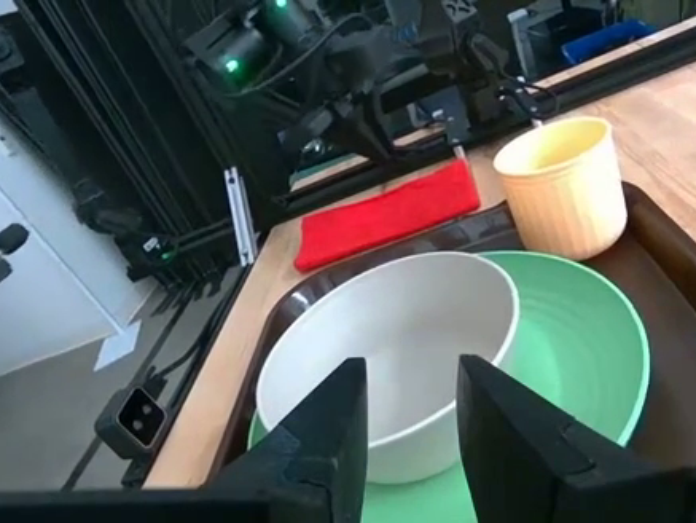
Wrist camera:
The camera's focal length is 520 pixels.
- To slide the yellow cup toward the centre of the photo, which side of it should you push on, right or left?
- right
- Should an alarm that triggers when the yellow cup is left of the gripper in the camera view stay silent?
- yes
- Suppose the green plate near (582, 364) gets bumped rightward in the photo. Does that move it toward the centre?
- no
